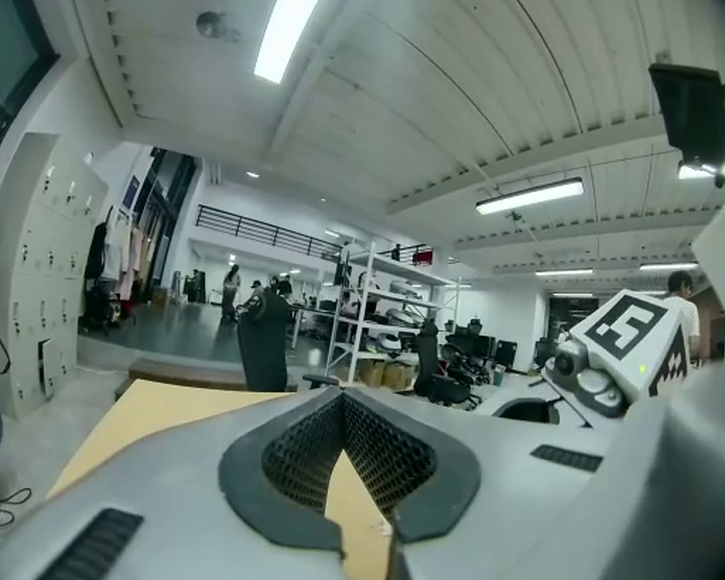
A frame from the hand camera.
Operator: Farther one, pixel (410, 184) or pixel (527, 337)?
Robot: Pixel (527, 337)
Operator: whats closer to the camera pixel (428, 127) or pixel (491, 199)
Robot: Pixel (428, 127)
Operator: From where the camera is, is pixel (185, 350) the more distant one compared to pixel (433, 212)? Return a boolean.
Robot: False
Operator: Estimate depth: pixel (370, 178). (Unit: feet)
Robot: Approx. 8.3 feet
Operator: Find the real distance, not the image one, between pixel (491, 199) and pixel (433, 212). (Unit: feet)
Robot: Approx. 3.8 feet
